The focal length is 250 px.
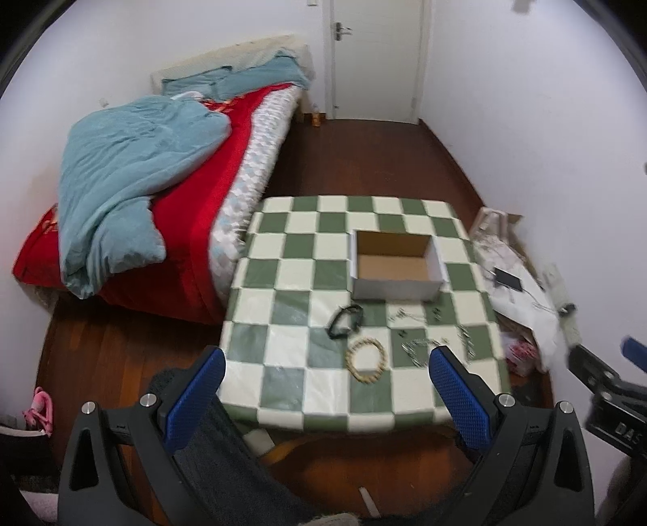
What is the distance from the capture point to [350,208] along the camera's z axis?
0.64 m

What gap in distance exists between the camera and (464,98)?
3.877 feet

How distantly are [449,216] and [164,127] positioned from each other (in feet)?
3.56

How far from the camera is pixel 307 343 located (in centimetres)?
43.6

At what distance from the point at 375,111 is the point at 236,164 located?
6.364 ft

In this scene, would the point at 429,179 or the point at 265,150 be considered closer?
the point at 265,150

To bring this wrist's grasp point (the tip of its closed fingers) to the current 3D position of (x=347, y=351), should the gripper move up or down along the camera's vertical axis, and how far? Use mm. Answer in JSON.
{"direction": "down", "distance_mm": 102}

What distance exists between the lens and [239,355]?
0.42 metres

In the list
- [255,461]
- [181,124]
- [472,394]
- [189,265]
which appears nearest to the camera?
[472,394]

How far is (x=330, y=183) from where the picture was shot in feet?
4.74

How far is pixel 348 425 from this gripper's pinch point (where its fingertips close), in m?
0.31

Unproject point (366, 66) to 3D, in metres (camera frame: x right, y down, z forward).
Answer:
(0.367, -1.872, 1.625)

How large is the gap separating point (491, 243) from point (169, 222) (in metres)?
1.17

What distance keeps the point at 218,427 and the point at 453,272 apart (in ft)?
1.83

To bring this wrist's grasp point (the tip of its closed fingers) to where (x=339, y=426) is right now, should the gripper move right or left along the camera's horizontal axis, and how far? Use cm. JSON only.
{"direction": "right", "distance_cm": 2.3}

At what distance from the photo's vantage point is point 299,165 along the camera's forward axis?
1.58 meters

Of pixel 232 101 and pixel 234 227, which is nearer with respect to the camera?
pixel 234 227

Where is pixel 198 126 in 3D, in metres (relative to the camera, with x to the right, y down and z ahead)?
(-0.483, -0.562, 0.729)

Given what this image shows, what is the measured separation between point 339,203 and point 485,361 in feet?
1.73

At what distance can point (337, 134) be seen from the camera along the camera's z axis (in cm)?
188.5

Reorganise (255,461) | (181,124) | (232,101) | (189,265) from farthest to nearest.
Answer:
(232,101) → (181,124) → (189,265) → (255,461)

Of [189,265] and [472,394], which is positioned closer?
[472,394]

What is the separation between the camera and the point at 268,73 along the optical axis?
56.74 inches

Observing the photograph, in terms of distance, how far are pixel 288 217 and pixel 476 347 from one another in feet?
1.76

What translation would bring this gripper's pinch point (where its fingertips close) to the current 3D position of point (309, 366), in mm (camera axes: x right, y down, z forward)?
(-27, 125, 280)

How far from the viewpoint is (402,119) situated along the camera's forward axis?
2068mm

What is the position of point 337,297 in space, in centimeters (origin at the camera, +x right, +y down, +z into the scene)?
(2.3, 4.5, 48.9)
